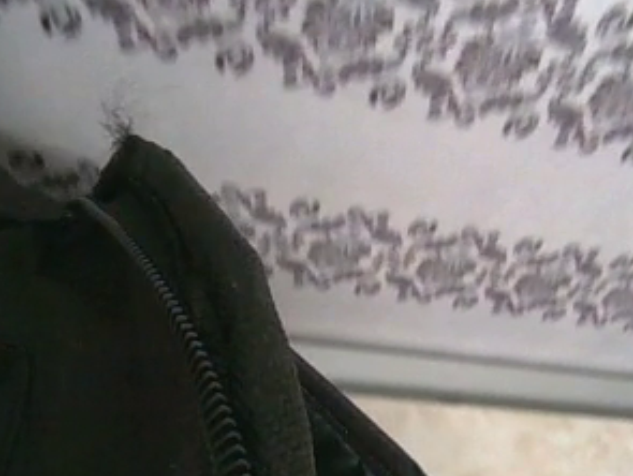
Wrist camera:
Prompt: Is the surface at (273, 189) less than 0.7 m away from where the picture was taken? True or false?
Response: True.

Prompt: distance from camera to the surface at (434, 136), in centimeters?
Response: The camera is 34.4 cm from the surface at (434, 136).

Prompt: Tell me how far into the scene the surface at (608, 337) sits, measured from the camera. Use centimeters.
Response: 52.3 cm.

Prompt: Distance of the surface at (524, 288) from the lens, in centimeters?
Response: Somewhere near 45.9 cm.

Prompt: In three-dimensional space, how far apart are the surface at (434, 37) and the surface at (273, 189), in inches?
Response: It comes to 3.9 in.

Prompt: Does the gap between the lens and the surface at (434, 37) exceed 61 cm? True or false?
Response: False.

